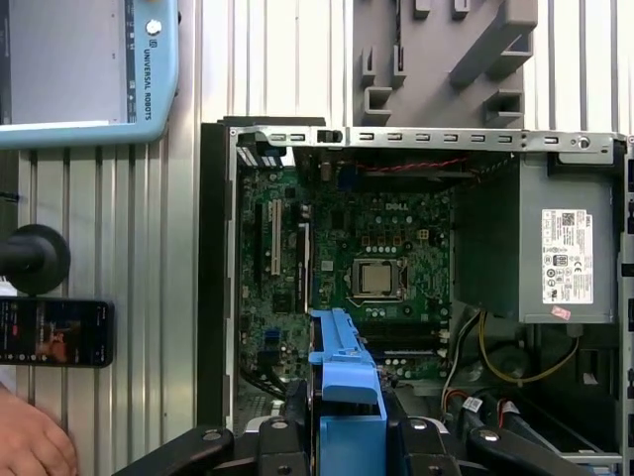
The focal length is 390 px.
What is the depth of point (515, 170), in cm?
32.7
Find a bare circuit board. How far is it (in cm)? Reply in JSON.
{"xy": [370, 253], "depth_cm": 45.7}
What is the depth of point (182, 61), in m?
0.476
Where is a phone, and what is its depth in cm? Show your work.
Location: (45, 331)
Edge pixels: (55, 365), (57, 298)
Span in pixels = √((57 − 55)² + (365 − 298)²) = 67 px
True span ≈ 7.8 cm
Depth = focal length × true span ÷ span in pixels = 390 × 7.8 ÷ 67 = 45.4 cm
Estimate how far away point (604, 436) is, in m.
0.337
